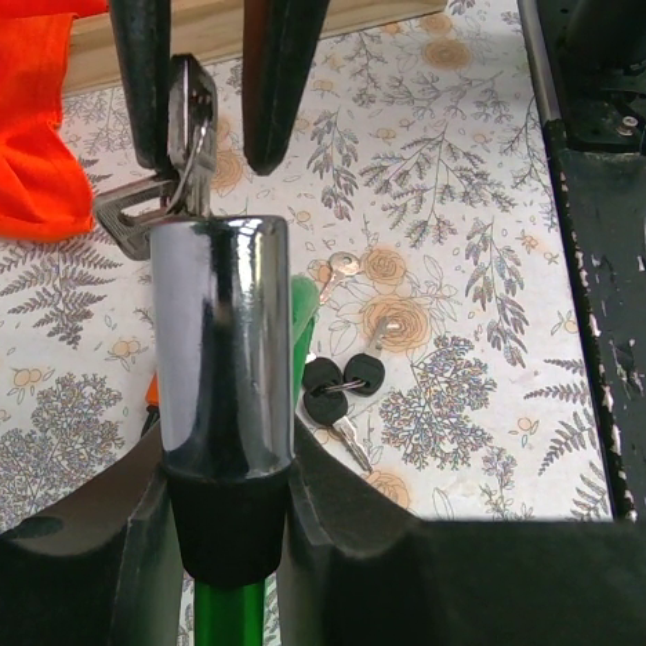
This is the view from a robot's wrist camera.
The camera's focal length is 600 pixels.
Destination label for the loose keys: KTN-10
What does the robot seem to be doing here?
It seems to be handling a key at the top of a shiny chrome cylinder.

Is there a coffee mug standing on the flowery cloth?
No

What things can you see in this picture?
Chrome cylinder, keys, orange cloth, floral tablecloth, wooden board, gripper fingers

Quick one: fingertip distance to the chrome lock barrel at pixel (217, 352)? (Unit: m) Number only.
0.065

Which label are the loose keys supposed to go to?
The loose keys should go to KTN-10.

